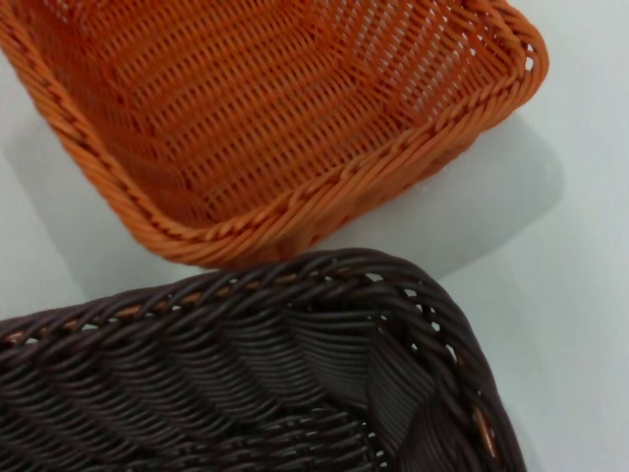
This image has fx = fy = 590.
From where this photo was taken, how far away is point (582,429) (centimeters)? Approximately 31.2 cm
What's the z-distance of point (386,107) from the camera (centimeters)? Approximately 37.8 cm
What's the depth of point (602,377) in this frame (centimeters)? Approximately 32.2 cm
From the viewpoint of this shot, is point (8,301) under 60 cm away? Yep
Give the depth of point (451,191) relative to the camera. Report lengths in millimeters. Approximately 370 mm
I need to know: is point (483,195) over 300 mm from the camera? Yep
